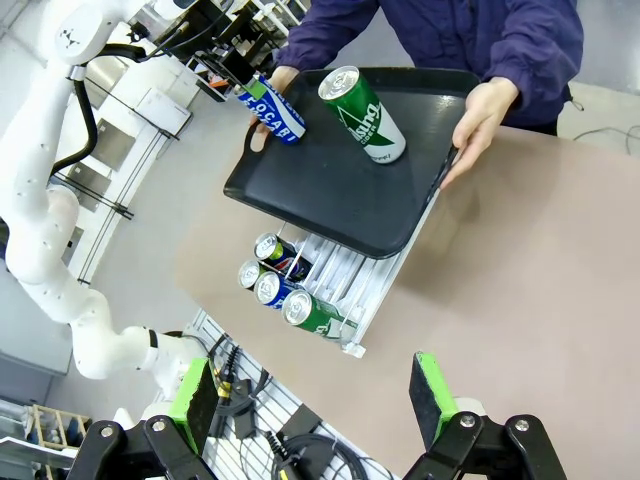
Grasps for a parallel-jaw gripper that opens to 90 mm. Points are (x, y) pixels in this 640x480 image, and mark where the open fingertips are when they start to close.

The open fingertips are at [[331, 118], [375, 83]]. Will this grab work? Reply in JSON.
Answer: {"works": true}

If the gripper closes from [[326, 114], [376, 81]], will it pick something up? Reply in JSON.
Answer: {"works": true}

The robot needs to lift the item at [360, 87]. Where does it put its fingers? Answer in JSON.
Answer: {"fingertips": [[327, 117], [377, 82]]}

